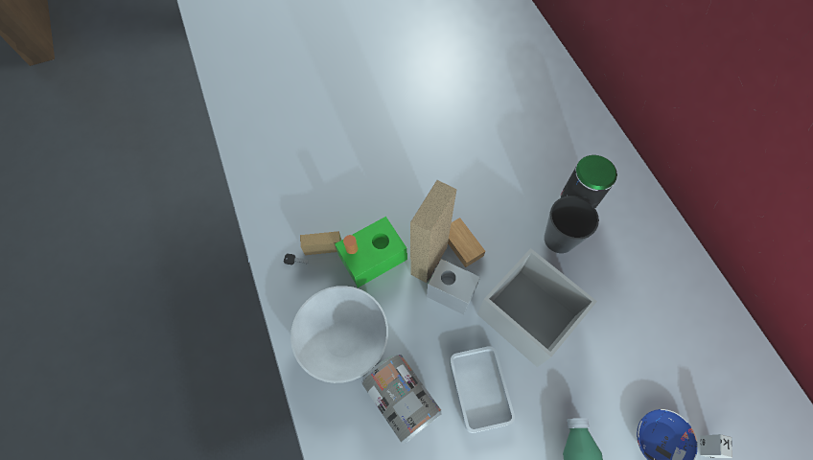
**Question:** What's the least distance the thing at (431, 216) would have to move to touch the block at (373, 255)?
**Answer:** about 0.7 inches

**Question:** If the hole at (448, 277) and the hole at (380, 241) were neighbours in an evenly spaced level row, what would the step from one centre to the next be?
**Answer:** about 5.1 inches

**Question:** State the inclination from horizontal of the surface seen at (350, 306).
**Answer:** about 40°

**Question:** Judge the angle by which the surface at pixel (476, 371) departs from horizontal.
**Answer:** about 0°

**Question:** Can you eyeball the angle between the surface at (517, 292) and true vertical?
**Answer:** about 90°

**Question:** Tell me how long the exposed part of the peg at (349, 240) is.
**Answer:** about 1.3 inches

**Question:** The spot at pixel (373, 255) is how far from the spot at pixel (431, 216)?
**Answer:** about 7.3 inches

